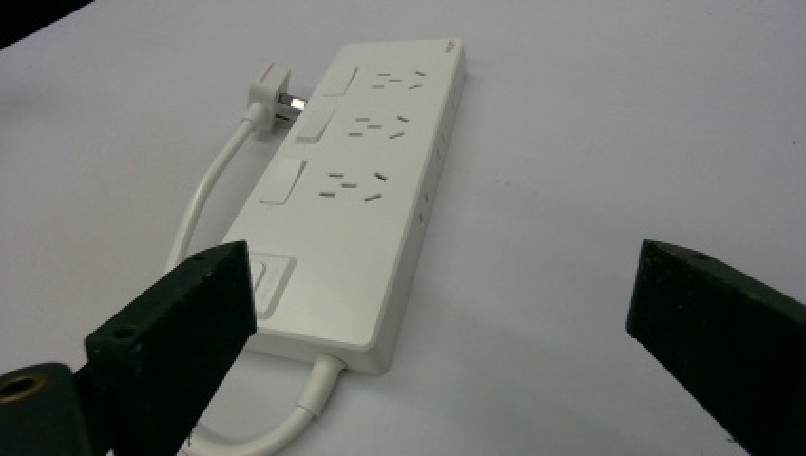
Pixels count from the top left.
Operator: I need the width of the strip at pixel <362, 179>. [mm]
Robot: about 89 mm
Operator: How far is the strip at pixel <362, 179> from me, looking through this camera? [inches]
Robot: about 7.8 in
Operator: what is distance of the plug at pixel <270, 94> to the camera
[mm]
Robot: about 253 mm
